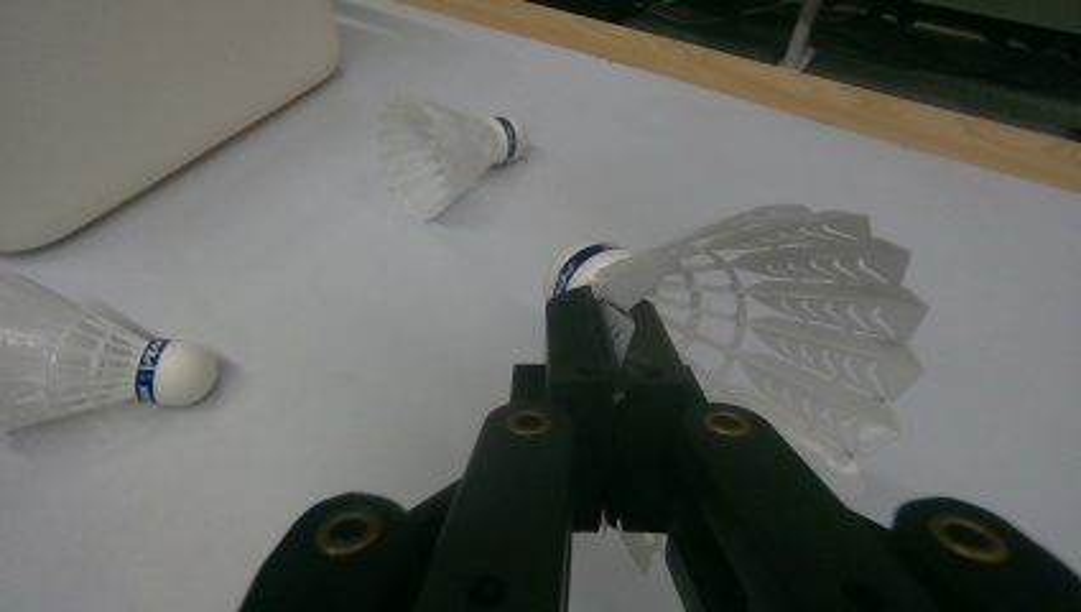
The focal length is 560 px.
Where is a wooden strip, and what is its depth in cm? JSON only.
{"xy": [1026, 154], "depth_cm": 36.5}
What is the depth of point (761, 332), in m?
0.154
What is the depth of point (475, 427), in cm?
22.3
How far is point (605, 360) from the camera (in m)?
0.086
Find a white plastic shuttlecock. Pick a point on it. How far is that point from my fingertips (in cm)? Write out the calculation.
Where the fingertips would meet: pixel (583, 337), depth ≈ 11.2 cm
White plastic shuttlecock: pixel (439, 146), depth ≈ 30.6 cm
Forward = object depth − fingertip depth = 30.6 − 11.2 = 19.4 cm
Right of the fingertips ≈ -6.4 cm
Down from the fingertips ≈ -9.4 cm
Total distance = √(forward² + right² + down²) = √(19.4² + (-6.4)² + (-9.4)²) = 22.5 cm
